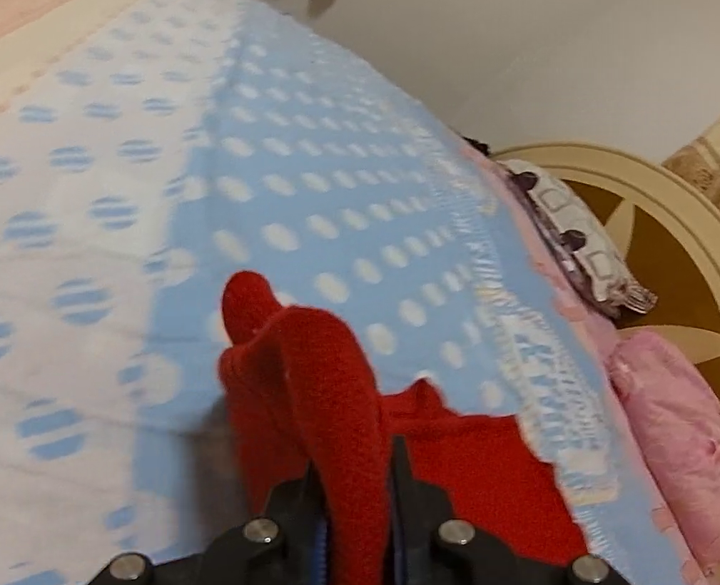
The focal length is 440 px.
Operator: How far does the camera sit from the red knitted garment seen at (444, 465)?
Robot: approx. 252 mm
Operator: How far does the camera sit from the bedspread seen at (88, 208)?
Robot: approx. 203 mm
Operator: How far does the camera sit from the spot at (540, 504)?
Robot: approx. 274 mm
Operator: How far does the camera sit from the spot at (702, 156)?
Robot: approx. 974 mm
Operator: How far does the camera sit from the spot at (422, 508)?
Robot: approx. 83 mm
